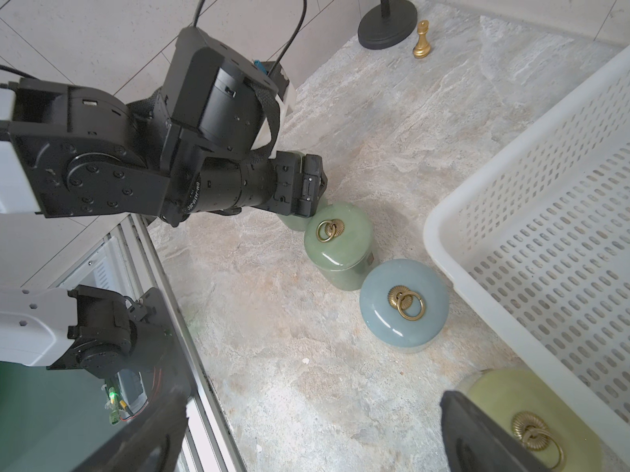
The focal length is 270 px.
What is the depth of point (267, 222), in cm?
46.1
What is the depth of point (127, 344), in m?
0.346
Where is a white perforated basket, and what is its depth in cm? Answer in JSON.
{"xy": [563, 241], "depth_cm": 30.0}
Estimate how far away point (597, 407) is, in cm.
17.0
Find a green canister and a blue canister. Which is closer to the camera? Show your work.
Green canister: pixel (340, 244), depth ≈ 29.3 cm
Blue canister: pixel (403, 292), depth ≈ 24.7 cm
Compare the depths: 24.7 < 29.3
Answer: blue canister
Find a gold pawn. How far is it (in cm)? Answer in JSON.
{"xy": [421, 50], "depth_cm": 47.5}
